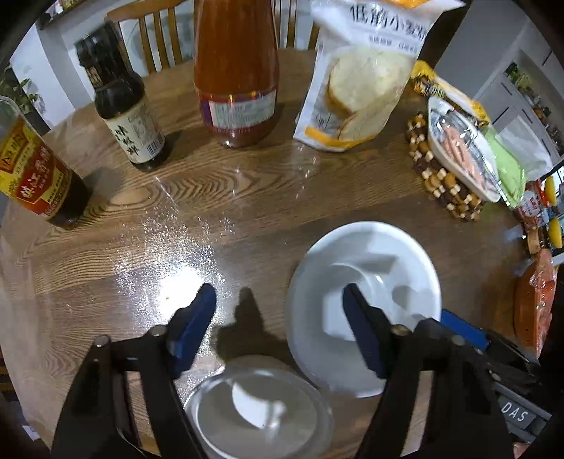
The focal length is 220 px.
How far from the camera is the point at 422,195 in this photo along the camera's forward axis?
21.4 centimetres

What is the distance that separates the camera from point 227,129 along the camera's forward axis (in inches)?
6.74

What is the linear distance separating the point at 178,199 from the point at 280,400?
19.5cm

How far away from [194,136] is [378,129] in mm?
199

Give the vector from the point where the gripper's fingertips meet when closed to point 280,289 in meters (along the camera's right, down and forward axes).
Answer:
(-0.002, 0.011, 0.035)

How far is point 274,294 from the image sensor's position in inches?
6.45

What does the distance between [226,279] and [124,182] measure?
154mm

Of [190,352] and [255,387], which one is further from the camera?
[255,387]

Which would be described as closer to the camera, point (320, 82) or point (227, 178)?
point (320, 82)

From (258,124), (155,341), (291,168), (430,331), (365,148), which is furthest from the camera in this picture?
(365,148)

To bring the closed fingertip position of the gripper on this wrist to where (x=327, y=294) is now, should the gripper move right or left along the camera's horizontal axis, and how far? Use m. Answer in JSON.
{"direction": "right", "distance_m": 0.035}

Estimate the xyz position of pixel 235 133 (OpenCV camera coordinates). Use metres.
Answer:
(-0.042, -0.087, 0.178)

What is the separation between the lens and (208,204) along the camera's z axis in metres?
0.182

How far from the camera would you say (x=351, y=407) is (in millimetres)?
135

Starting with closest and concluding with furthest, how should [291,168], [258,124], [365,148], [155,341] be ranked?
[155,341], [258,124], [291,168], [365,148]

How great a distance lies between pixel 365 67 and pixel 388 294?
18.5cm

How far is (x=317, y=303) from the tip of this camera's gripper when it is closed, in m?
0.043

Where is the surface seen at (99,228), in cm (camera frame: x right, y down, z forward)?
(-18.6, -0.2, 16.2)

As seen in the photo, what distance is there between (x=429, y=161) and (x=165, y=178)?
293 mm

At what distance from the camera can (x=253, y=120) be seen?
16.8cm

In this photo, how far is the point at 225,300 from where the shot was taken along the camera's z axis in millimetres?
158

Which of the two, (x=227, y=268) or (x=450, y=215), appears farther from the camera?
(x=450, y=215)

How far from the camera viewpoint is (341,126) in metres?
0.176

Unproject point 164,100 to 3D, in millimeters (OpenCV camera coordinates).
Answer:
(-163, -179, 224)

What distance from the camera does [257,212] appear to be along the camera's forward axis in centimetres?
18.5

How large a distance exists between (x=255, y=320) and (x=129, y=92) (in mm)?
202

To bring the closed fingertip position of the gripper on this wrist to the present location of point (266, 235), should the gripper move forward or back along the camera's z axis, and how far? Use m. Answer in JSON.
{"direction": "forward", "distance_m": 0.048}
